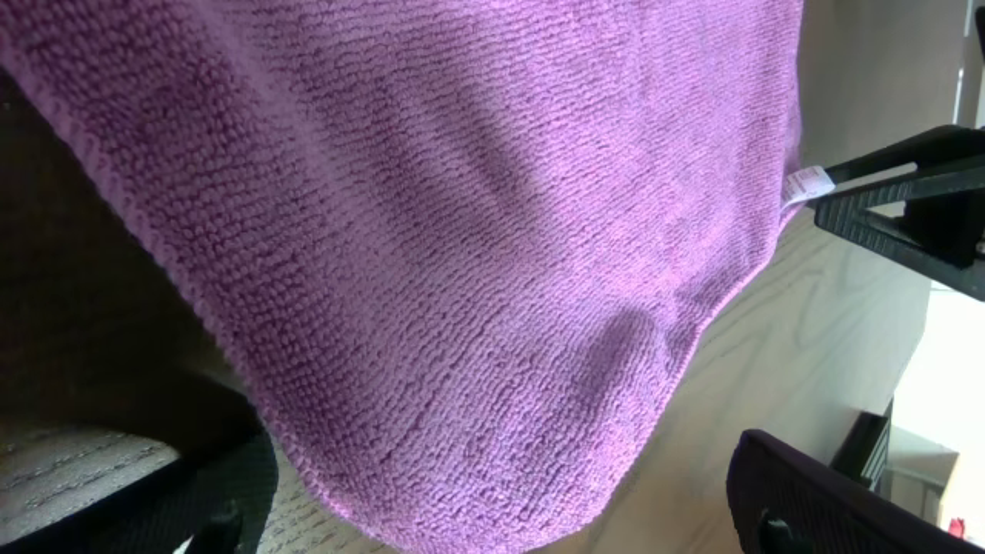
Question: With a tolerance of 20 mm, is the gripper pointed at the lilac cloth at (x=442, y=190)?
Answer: no

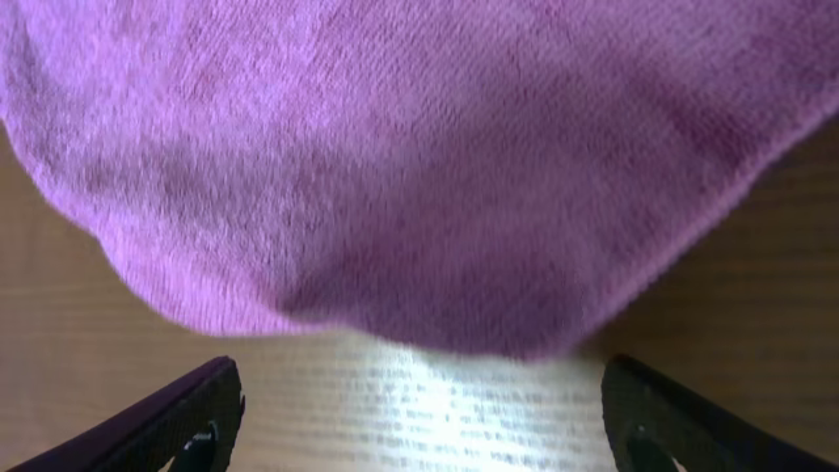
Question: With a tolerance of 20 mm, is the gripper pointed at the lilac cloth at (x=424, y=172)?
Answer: no

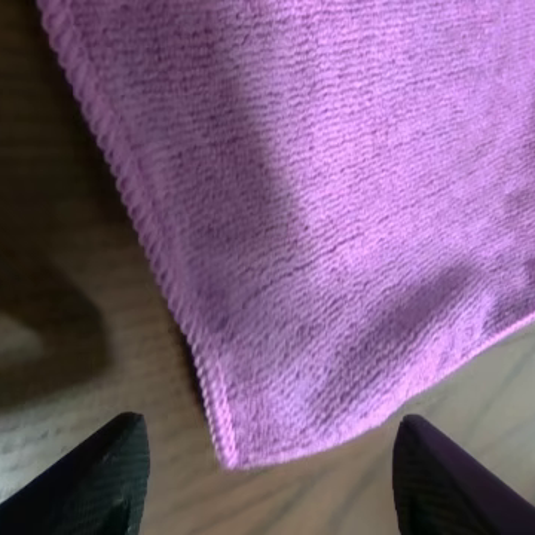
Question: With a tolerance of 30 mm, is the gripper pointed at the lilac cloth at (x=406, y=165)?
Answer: no

